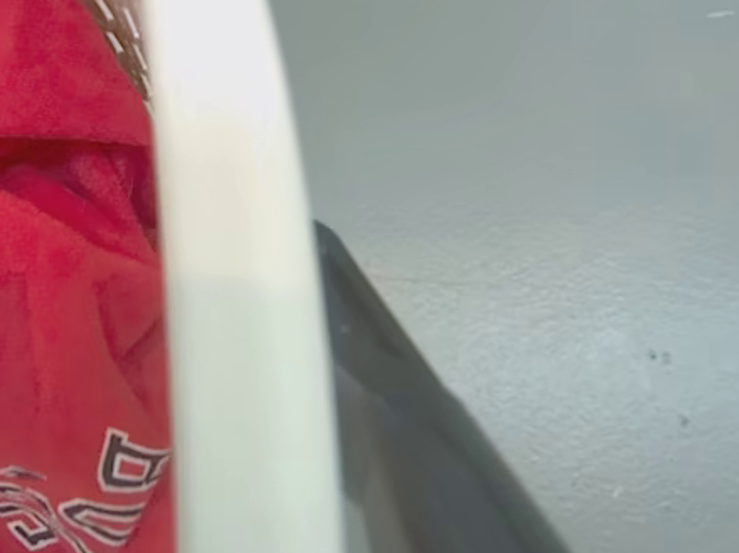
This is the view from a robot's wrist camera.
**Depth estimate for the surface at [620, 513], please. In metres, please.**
roughly 0.203 m

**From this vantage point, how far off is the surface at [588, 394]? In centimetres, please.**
roughly 20.4 cm

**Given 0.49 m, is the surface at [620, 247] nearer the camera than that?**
yes

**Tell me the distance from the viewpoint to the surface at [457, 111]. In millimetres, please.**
roughly 209 mm

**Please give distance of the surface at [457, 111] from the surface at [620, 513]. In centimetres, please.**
roughly 9.7 cm

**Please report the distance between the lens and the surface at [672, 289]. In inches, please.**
roughly 8.1 in

